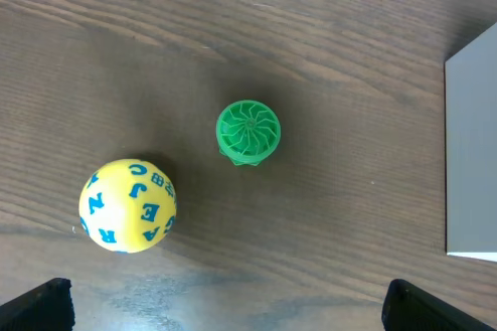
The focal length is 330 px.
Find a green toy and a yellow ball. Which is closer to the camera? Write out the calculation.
Green toy: at (246, 122), depth ~ 25.8 cm
Yellow ball: at (128, 196), depth ~ 20.4 cm
Depths: 20.4 < 25.8
Closer to the camera: yellow ball
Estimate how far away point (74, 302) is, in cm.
24.7
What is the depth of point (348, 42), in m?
0.314
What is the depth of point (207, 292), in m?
0.256
